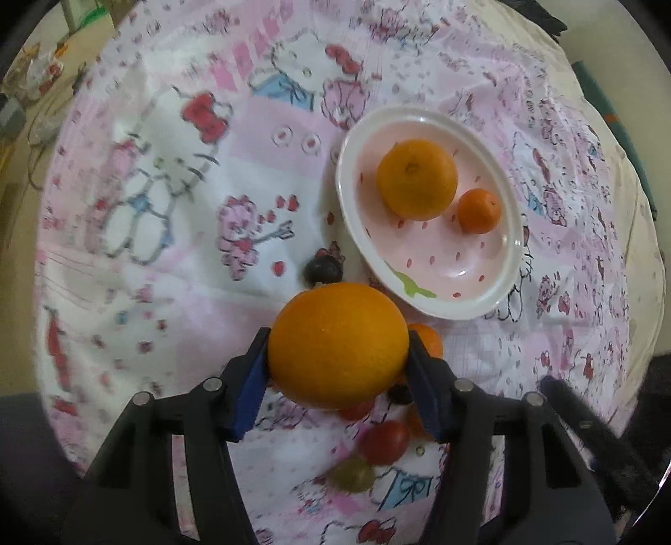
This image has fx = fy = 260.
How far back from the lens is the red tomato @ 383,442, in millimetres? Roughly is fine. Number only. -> 152
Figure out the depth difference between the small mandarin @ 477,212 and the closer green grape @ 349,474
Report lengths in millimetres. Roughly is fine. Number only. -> 65
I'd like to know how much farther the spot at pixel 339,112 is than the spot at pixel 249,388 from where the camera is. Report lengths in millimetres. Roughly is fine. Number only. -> 111
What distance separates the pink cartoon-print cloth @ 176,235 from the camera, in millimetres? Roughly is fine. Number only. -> 138
